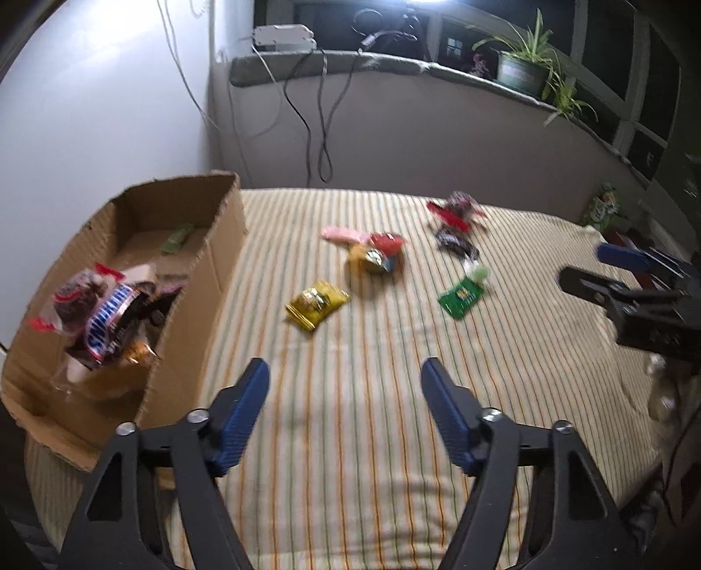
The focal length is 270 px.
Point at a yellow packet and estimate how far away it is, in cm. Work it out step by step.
Position in the image: (317, 301)
Edge pixels: (306, 289), (327, 315)
Apparent span = √((327 − 306)² + (315 − 289)²) = 33 px
Physical span ≈ 2.5 cm
Distance = focal length × physical span ÷ apparent span = 270 × 2.5 ÷ 33 = 20.5 cm
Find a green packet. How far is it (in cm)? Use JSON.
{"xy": [458, 299], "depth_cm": 21.7}
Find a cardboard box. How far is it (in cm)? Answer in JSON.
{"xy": [125, 234], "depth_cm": 23.2}
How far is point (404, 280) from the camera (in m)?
0.232
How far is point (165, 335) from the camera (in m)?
0.107
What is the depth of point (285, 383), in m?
0.163
